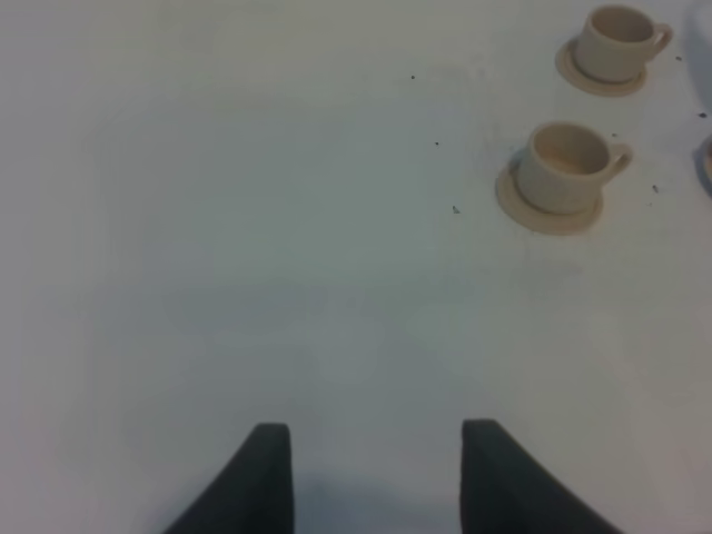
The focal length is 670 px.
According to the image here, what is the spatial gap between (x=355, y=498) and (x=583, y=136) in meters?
0.250

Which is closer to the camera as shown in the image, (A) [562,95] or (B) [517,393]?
(B) [517,393]

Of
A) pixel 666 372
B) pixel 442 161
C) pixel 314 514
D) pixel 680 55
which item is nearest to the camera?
pixel 314 514

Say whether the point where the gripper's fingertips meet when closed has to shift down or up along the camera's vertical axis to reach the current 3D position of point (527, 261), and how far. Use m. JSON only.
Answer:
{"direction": "up", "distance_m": 0.036}

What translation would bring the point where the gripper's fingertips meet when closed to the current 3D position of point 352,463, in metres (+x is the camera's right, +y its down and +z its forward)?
(-0.008, 0.064, 0.207)

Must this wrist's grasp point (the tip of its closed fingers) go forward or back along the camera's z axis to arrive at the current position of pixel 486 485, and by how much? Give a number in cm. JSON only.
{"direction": "back", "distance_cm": 2.2}

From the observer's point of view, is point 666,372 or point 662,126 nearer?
point 666,372

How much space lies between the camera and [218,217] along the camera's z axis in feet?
1.356

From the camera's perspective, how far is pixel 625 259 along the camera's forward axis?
0.413 metres

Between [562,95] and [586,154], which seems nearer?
[586,154]

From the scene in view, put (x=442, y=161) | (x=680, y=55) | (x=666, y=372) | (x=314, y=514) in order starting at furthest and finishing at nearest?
(x=680, y=55) > (x=442, y=161) > (x=666, y=372) > (x=314, y=514)

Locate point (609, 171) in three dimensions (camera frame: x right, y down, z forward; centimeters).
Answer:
(14.2, -5.7, 39.1)

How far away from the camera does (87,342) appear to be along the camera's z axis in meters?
0.361

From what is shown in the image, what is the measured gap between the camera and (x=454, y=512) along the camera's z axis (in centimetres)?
31.9

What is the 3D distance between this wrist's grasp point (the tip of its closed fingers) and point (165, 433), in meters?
0.239

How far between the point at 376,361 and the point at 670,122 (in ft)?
0.960

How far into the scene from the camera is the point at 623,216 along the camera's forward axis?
1.424ft

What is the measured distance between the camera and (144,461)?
1.071 ft

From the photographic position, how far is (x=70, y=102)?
1.520ft

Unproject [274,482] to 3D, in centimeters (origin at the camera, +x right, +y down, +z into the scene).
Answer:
(-1.3, 3.2, 10.3)

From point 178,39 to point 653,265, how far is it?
368mm

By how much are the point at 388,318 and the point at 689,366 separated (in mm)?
166

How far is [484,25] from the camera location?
540mm

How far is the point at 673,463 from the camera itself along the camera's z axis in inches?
13.39

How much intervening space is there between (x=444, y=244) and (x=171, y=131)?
19.8cm

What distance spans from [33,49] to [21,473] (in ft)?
1.038

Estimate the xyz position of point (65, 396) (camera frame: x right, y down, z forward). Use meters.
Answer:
(-0.150, 0.063, 0.343)
